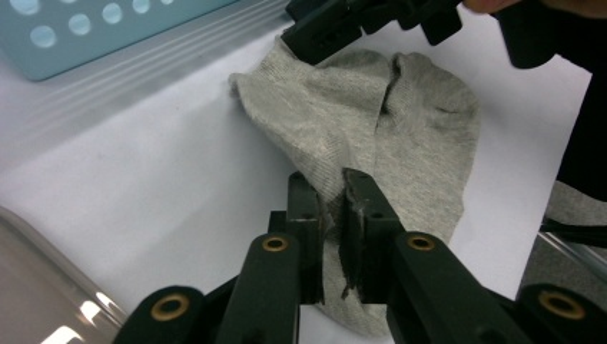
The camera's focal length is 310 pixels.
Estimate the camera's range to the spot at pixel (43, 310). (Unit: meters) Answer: ~0.100 meters
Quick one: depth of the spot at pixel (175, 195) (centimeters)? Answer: ~13.0 centimeters
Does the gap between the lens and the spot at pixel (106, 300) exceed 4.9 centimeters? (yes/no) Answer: yes
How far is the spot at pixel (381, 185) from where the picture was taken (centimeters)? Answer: ~15.1 centimeters
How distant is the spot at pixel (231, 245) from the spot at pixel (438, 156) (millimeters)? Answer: ~121 millimeters
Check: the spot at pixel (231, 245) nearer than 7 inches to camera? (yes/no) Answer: yes
